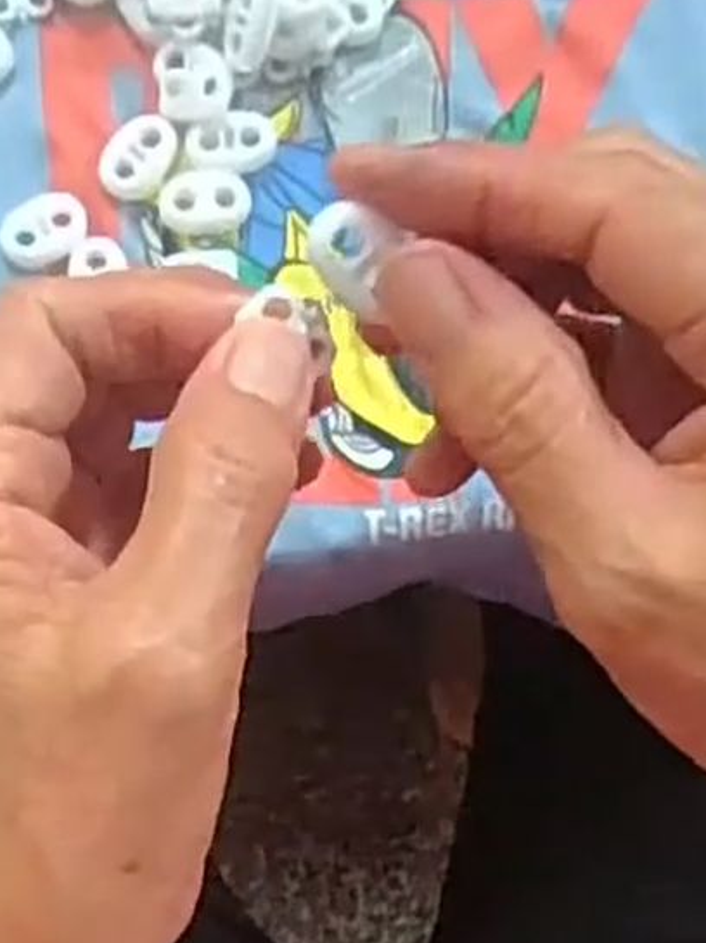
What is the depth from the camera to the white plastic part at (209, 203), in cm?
33.0
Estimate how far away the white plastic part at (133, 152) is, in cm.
33.2
